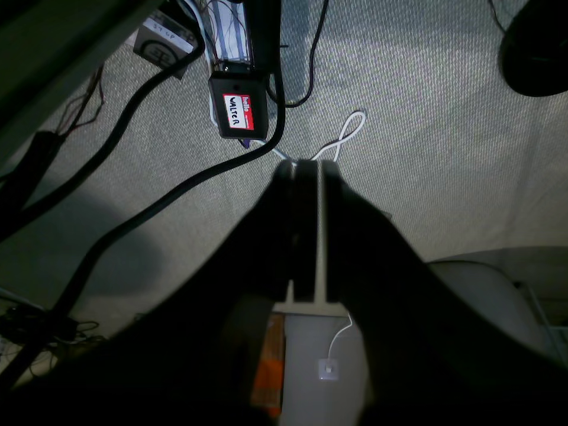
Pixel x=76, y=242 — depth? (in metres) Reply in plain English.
The z-distance from the camera to pixel x=76, y=242 is 1.13 metres.
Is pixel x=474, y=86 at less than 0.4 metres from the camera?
No.
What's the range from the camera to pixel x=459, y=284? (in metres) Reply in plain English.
The estimated depth of pixel x=459, y=284 from the camera is 1.10 metres.
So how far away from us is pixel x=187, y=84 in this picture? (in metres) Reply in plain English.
The distance between the lens and pixel x=187, y=84 is 0.69 metres.
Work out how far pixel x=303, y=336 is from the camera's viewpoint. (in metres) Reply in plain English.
The depth of pixel x=303, y=336 is 1.59 metres.
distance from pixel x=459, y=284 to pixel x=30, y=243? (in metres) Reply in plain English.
The distance separating pixel x=459, y=284 and pixel x=30, y=243 is roughly 1.47 metres.
